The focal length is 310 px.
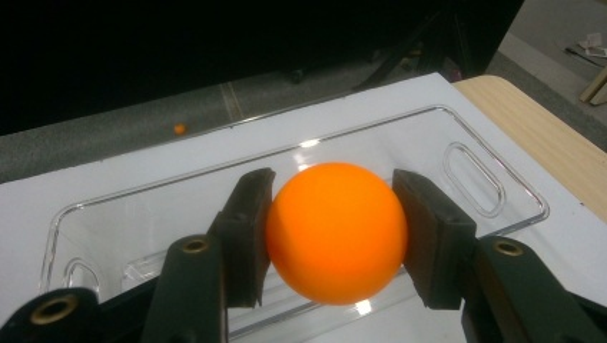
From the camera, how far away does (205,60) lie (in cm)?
112.7

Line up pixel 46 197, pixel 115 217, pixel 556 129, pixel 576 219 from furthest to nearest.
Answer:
pixel 556 129, pixel 46 197, pixel 576 219, pixel 115 217

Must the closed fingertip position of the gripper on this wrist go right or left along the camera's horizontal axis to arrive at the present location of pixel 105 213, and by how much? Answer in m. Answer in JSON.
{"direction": "left", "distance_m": 0.127}

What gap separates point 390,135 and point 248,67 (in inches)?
42.02

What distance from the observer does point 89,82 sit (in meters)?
1.041

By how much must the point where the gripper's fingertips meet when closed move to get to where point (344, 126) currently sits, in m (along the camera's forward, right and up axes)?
(0.204, 0.033, 0.052)

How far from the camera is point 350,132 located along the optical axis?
0.209 m

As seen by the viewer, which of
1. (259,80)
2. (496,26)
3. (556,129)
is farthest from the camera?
(259,80)

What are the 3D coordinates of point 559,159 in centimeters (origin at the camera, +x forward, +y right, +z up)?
(30.7, 25.4, 1.2)

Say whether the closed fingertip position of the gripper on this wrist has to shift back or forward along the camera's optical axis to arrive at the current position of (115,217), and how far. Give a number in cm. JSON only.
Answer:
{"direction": "forward", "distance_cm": 7.8}

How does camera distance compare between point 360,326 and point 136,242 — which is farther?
point 136,242

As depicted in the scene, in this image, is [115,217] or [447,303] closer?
[447,303]

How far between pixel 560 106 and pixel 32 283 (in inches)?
68.66

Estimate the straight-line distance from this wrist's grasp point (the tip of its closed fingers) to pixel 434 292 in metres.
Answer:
0.051

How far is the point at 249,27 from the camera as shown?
3.501 ft

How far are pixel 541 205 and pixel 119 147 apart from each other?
4.457ft

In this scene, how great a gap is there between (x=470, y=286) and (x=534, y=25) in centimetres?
225.8

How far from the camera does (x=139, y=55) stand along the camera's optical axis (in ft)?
3.335

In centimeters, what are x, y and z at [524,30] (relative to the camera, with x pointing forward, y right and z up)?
(171.1, 122.9, 78.0)

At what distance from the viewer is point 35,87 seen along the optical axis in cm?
100.3

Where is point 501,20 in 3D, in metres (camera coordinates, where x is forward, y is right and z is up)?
(1.058, 0.682, 0.517)

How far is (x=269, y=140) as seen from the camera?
30.6 centimetres

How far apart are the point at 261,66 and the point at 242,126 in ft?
3.385

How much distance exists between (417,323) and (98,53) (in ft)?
3.767

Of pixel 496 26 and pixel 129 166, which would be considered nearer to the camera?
pixel 129 166

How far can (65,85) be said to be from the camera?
1024mm

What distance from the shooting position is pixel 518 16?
1807mm
